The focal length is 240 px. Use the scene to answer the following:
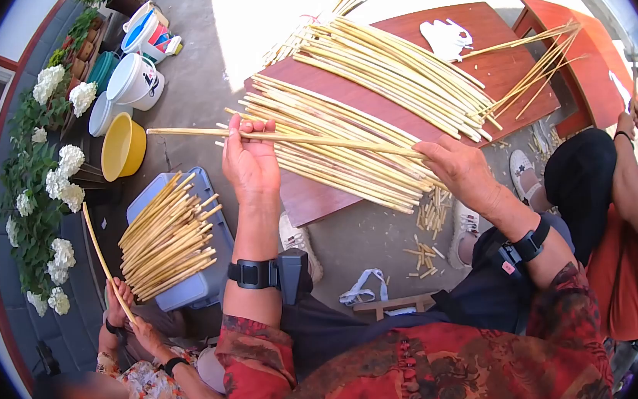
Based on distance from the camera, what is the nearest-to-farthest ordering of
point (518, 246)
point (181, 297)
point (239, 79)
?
1. point (518, 246)
2. point (181, 297)
3. point (239, 79)

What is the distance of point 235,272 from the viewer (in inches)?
10.85

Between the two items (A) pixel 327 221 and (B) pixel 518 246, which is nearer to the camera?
(B) pixel 518 246

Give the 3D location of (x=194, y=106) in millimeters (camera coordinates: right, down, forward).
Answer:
(-564, -415, 903)

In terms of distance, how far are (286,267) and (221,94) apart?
0.866 metres

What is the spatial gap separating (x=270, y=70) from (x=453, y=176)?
0.557 m

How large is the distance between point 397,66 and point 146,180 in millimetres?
1200

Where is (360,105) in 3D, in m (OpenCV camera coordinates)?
(0.100, -0.227, 0.535)

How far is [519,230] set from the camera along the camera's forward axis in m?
0.230

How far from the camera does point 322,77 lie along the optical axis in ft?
1.807

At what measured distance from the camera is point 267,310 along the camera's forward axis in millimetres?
273

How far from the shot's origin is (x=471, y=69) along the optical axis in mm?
469

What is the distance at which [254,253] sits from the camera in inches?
10.94

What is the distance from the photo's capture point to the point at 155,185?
66.8 centimetres

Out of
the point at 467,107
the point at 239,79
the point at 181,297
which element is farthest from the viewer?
the point at 239,79

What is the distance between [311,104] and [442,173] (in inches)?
14.55

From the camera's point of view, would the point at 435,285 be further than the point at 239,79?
No

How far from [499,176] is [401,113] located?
1.491 ft

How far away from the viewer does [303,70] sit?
56.1 centimetres

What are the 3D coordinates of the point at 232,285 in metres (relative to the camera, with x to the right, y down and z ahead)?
(-0.112, 0.112, 0.278)

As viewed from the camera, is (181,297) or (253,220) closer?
(253,220)

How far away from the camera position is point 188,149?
2.853ft

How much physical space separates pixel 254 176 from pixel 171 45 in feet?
3.974
